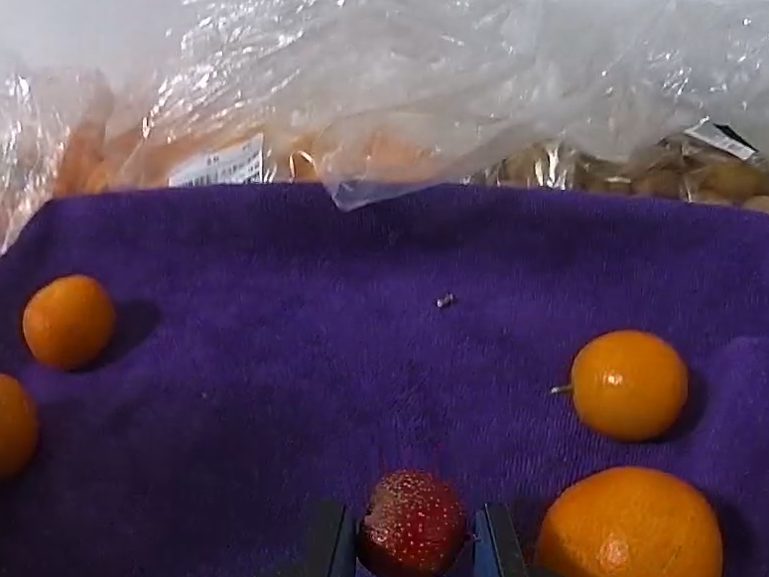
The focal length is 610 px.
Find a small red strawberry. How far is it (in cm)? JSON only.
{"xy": [415, 525], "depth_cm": 11.4}
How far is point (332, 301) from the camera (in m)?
0.229
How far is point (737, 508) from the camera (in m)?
0.139
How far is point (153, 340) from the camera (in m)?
0.228
